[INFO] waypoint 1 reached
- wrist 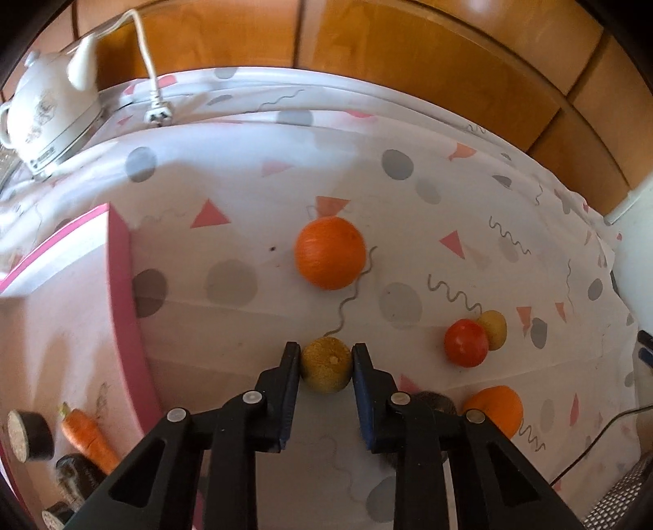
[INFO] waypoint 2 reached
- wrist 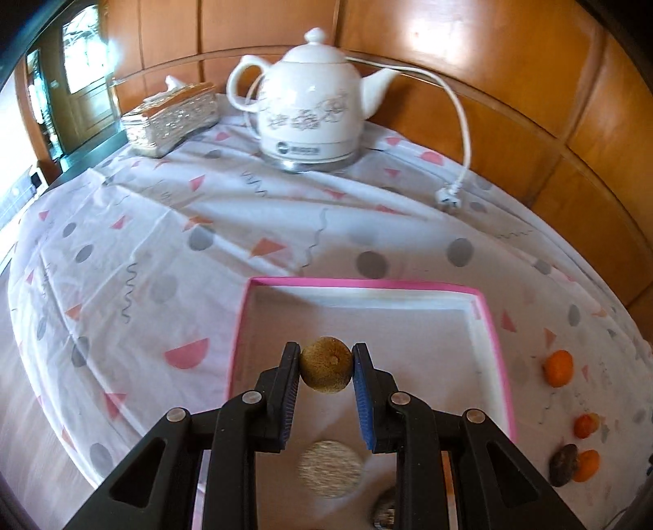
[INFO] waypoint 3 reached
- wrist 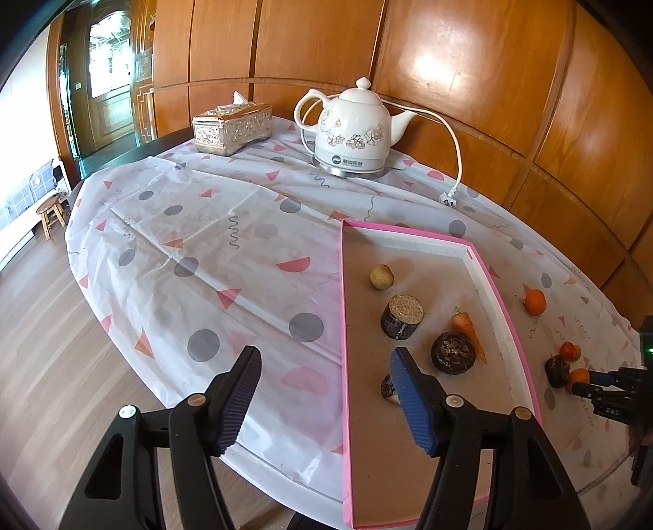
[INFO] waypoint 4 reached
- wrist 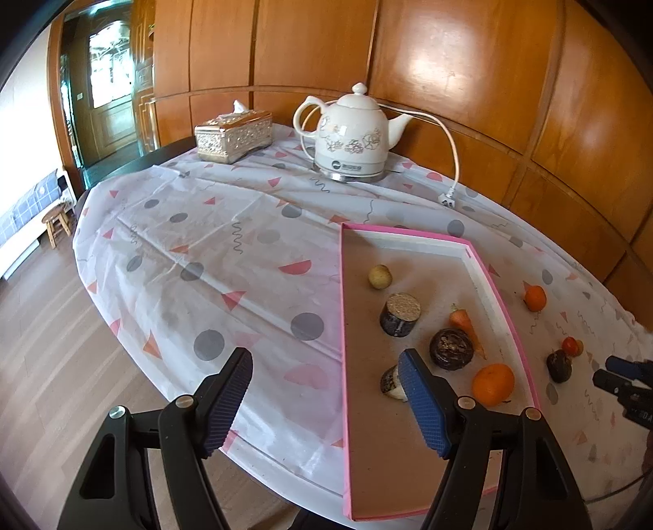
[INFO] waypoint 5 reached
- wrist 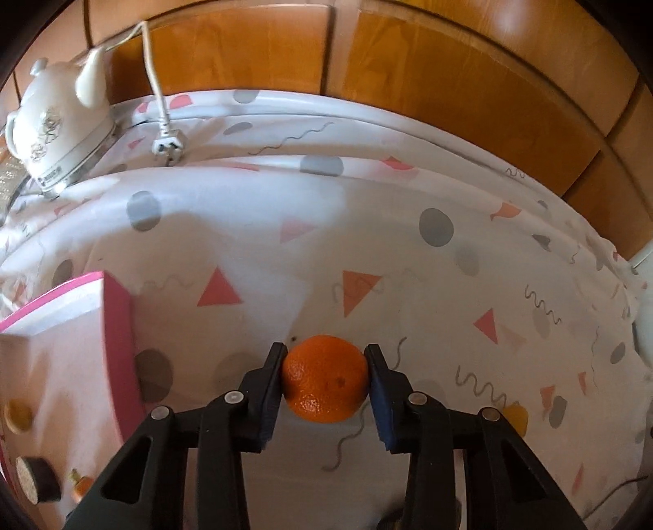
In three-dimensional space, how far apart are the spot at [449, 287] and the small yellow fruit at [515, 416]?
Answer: roughly 10.4 cm
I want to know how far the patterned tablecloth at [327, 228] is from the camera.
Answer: roughly 16.8 cm
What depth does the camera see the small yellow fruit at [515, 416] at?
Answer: roughly 10.7 cm
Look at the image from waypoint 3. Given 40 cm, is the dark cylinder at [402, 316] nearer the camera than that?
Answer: yes
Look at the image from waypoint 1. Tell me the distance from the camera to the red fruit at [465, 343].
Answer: roughly 12.9 cm
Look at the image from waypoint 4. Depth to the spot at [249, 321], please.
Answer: roughly 22.8 cm
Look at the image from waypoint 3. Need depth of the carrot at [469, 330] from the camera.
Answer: roughly 21.8 cm
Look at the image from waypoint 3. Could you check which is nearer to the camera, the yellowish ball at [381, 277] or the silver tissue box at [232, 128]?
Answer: the yellowish ball
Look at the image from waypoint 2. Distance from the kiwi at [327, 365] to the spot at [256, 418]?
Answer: roughly 4.1 cm
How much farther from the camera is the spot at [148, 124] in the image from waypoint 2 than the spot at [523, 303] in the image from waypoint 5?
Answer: 10.6 cm
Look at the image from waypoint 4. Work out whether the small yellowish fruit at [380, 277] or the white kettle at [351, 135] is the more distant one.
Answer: the white kettle
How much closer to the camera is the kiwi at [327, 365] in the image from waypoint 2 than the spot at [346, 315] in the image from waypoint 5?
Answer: 4.3 cm
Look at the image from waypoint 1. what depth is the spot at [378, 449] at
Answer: roughly 6.1 cm
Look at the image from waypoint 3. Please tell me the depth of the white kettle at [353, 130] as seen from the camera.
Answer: roughly 37.7 cm
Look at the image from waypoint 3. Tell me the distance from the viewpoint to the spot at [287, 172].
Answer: roughly 41.3 cm
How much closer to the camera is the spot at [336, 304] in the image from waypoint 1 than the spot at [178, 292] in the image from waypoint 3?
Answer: 8.2 cm
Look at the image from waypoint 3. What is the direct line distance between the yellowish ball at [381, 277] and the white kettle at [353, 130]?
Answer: roughly 29.3 cm
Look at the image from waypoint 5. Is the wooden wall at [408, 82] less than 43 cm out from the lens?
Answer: yes
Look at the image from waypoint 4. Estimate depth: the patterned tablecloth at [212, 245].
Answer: roughly 30.0 cm
